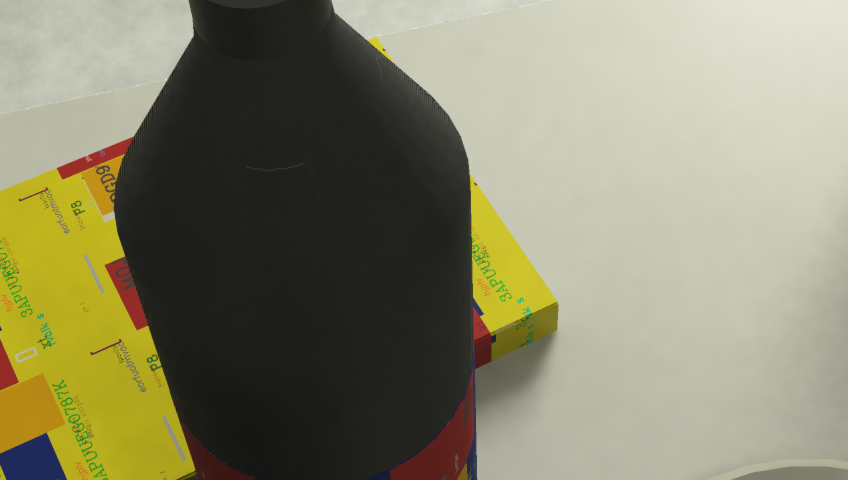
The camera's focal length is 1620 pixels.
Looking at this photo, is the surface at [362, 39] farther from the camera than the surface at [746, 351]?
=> no
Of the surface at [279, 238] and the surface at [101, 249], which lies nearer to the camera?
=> surface at [279, 238]
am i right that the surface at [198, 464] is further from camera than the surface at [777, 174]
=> no
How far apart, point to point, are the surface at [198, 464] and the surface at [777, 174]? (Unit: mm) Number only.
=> 319
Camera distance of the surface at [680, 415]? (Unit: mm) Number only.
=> 620
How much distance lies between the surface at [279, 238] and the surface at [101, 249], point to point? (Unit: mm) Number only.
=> 305
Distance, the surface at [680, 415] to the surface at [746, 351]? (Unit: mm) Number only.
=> 40
